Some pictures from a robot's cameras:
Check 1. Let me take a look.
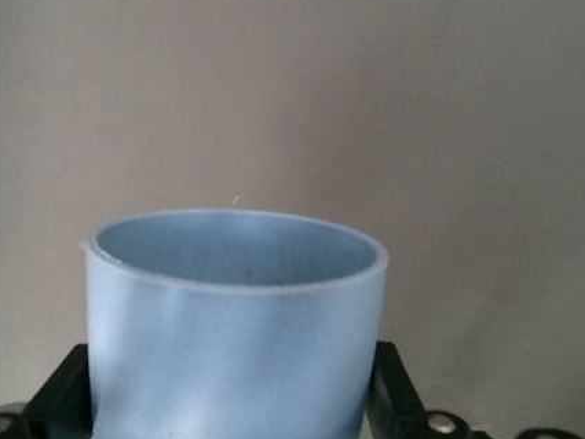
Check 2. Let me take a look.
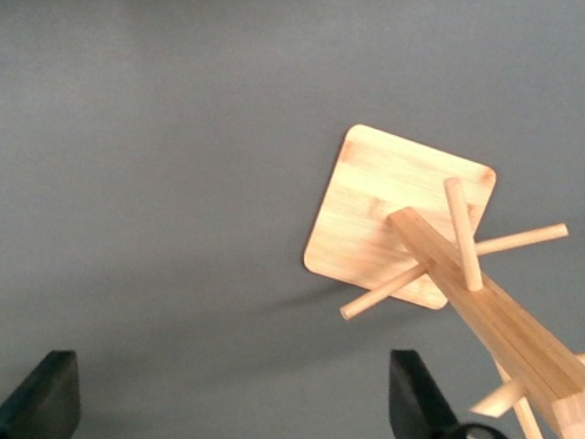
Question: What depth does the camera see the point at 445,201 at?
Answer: The point at 445,201 is at a depth of 55.6 centimeters.

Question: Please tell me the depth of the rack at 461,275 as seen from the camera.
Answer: From the look of it, the rack at 461,275 is 37.2 centimeters from the camera.

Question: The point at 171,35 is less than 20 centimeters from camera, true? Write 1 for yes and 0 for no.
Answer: 0

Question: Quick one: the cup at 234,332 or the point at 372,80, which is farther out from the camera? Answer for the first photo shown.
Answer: Of the point at 372,80 and the cup at 234,332, the more distant from the viewpoint is the point at 372,80.

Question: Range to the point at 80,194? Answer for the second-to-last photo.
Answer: From where the picture was taken, the point at 80,194 is about 55.9 centimeters away.

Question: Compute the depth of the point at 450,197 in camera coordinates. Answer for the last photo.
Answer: The point at 450,197 lies at roughly 30.9 centimeters from the camera.

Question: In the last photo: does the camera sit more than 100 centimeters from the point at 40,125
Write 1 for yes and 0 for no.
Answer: 0

